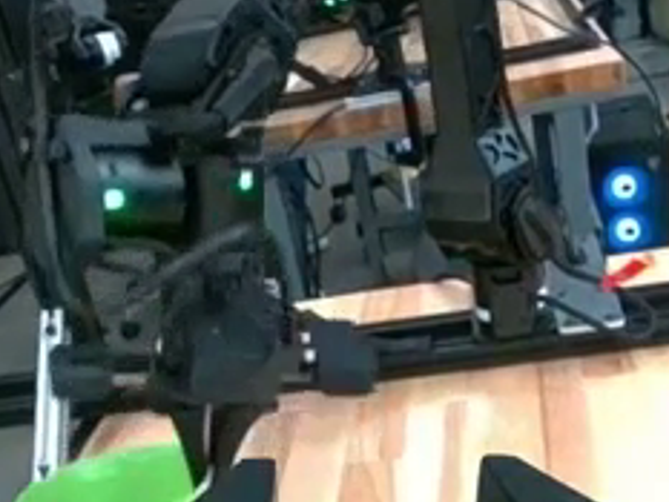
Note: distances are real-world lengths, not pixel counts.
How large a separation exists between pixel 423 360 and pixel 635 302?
0.178 meters

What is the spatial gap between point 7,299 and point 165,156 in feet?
11.941

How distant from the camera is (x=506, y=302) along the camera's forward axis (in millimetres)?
737

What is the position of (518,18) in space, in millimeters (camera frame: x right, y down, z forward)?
(411, -514, 2176)

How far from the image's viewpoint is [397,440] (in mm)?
683

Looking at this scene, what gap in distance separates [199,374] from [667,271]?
0.506 meters

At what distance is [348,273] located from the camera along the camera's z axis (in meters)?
2.608

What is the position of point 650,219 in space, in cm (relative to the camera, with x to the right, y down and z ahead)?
(82.8, -7.6, 249.7)

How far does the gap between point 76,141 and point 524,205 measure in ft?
1.177

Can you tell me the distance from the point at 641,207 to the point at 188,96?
2173mm

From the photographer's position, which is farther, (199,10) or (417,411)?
(417,411)

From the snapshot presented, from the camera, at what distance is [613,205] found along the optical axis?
2.511 meters

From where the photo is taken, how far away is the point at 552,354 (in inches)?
29.47

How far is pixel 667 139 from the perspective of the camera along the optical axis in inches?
100.68

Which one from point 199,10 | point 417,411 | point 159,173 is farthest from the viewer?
point 417,411

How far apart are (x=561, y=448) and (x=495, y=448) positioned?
45 millimetres

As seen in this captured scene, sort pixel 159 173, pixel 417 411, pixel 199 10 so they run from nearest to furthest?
1. pixel 159 173
2. pixel 199 10
3. pixel 417 411

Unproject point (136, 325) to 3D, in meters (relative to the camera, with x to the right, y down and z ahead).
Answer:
(-0.105, 0.040, 0.493)

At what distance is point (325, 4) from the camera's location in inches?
82.06

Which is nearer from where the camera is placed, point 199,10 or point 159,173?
point 159,173

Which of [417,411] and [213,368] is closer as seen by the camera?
[213,368]

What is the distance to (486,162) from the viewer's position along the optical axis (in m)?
0.680

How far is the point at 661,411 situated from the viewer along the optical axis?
646 mm
